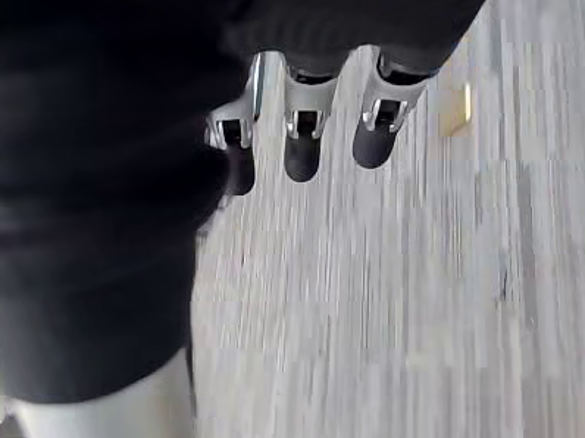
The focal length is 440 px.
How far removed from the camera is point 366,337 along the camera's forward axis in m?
1.154

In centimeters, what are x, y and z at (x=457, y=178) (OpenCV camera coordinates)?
(34.4, -8.4, 94.4)

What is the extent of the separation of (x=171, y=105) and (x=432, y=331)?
960mm

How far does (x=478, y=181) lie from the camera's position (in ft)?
2.923

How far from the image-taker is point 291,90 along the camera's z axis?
0.155 metres

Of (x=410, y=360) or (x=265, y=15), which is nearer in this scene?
(x=265, y=15)

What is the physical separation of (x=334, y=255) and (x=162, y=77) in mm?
1367

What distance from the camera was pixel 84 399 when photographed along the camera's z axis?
0.213ft

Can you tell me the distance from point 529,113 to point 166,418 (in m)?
0.875

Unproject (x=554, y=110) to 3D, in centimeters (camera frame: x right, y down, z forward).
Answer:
(43.7, -18.1, 75.6)

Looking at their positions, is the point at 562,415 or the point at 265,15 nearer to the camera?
the point at 265,15

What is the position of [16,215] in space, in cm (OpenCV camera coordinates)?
(-3.4, 0.0, 5.3)

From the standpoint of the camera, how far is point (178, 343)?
74 millimetres

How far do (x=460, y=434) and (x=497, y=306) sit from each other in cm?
23.4

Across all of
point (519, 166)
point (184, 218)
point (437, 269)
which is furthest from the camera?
point (437, 269)

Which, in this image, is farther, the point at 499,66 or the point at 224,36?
the point at 499,66

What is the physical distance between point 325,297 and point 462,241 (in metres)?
0.593

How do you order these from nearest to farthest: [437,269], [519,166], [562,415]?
[562,415]
[519,166]
[437,269]

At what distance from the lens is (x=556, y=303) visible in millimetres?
696

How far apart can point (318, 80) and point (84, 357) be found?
114mm

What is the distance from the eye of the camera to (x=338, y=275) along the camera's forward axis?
135.3cm

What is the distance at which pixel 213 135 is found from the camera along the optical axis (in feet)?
0.544

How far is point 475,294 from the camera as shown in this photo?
84.3 centimetres
